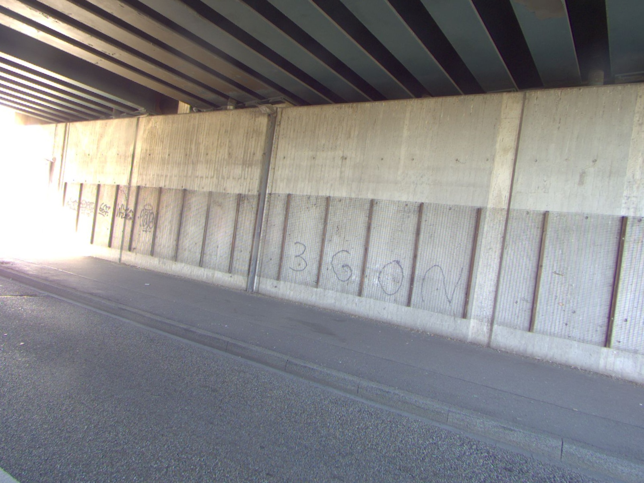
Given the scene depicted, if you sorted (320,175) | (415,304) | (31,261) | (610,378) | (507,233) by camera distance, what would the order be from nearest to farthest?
(610,378)
(507,233)
(415,304)
(320,175)
(31,261)

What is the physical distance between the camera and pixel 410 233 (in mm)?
8078

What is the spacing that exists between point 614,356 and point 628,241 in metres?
1.74

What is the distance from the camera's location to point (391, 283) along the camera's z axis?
26.8ft

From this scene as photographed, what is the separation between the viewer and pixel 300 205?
30.6 feet

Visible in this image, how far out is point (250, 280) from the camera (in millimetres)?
9720

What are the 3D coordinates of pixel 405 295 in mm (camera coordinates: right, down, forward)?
(1666, 1035, 8004)

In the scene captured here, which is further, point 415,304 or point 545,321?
point 415,304

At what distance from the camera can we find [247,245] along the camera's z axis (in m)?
10.0

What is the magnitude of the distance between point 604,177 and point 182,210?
9726mm

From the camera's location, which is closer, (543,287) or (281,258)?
(543,287)

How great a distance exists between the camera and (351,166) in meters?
8.82

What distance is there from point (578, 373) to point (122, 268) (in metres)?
11.3

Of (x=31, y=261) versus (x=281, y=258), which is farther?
(x=31, y=261)

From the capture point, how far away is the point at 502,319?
23.5 ft

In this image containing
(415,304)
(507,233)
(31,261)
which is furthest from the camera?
(31,261)

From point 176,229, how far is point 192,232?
0.68 m

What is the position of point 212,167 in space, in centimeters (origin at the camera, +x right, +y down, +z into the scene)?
(-300, -194, 1079)

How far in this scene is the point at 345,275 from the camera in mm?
8667

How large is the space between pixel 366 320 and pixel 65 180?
12763mm

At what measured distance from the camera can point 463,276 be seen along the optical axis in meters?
7.54

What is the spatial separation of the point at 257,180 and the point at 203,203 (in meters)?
1.95

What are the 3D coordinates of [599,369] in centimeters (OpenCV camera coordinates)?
(438, 195, 643)
